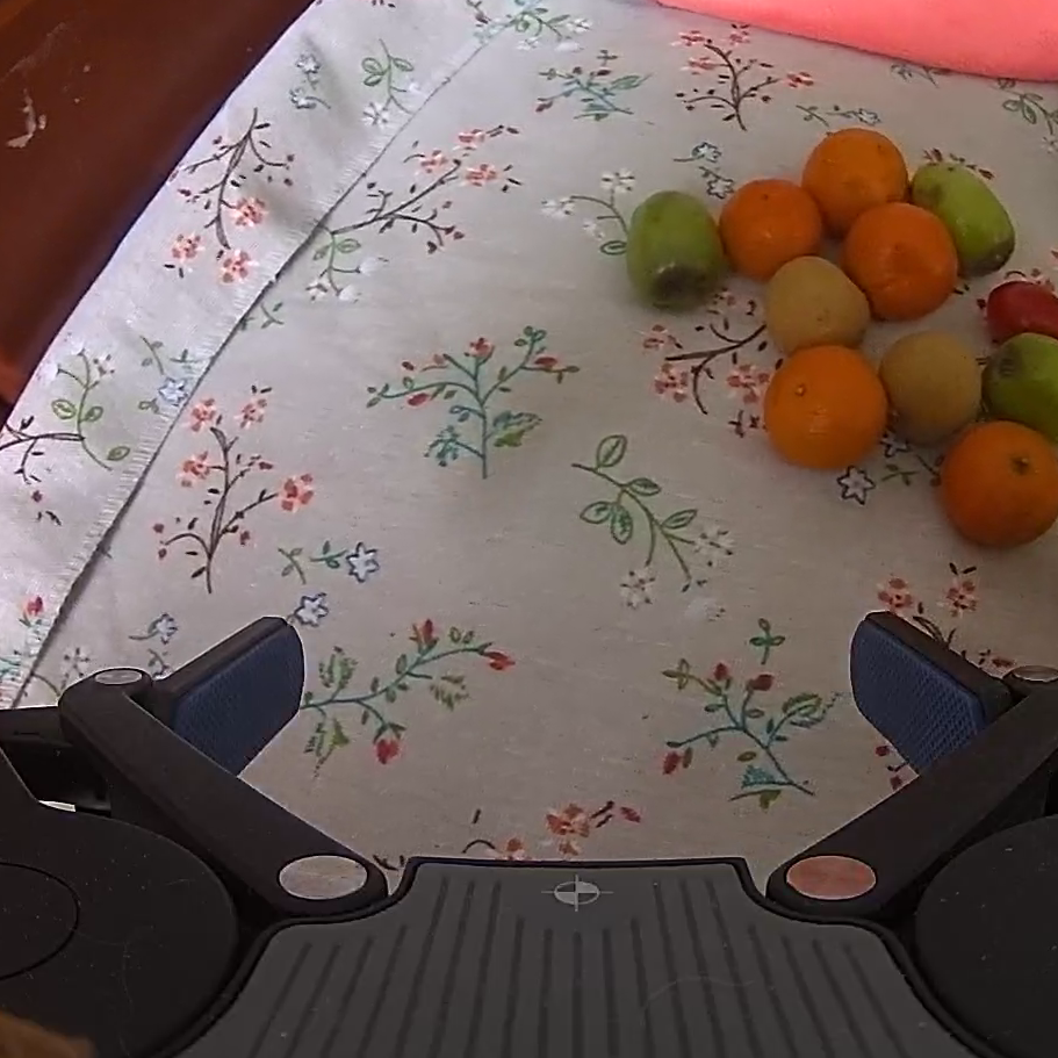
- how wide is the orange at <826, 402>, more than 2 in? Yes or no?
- No.
